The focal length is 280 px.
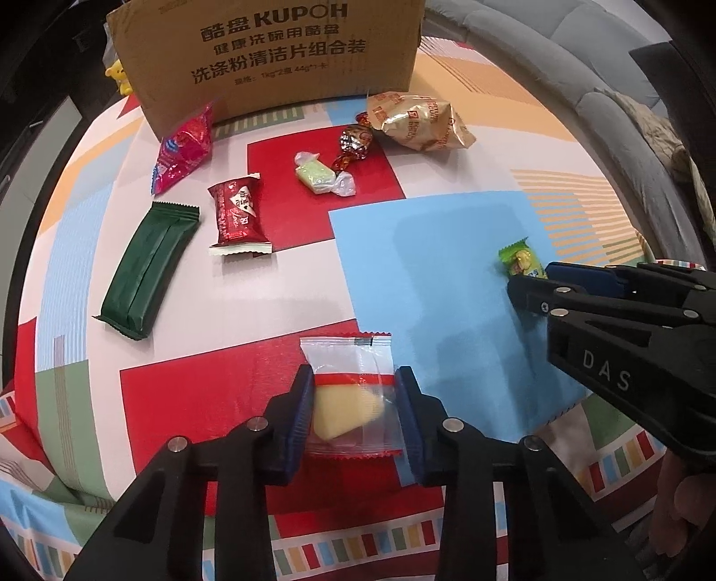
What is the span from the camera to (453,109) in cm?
14.0

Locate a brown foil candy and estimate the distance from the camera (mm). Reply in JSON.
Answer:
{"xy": [354, 143], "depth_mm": 156}

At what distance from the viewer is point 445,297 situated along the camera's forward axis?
0.141 m

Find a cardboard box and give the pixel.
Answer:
(269, 54)

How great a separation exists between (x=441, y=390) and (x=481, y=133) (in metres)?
0.215

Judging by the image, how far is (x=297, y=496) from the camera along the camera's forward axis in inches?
4.24

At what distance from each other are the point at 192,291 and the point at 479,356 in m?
0.161

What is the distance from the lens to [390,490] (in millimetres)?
110

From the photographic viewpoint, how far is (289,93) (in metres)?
0.173

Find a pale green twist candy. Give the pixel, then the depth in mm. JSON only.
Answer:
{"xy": [320, 174], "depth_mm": 151}

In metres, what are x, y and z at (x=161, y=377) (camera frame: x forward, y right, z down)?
(0.121, -0.107, 0.041)

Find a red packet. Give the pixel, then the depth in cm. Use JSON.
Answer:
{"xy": [240, 217], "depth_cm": 13.2}

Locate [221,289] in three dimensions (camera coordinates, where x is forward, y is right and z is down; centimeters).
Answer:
(13.8, -7.3, -0.8)

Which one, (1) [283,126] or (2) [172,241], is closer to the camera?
(2) [172,241]

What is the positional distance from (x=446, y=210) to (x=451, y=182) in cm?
2.8

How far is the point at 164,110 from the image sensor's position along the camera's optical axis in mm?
139

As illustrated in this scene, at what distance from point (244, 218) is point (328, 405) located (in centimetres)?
10.2

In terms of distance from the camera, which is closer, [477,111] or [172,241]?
[172,241]

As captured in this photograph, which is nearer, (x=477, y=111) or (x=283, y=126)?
(x=283, y=126)

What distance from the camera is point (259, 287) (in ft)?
0.456

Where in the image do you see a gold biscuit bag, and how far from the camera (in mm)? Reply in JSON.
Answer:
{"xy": [419, 121], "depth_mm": 141}

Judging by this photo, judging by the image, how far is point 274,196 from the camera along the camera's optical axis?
15.7 centimetres

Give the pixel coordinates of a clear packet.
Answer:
[347,385]
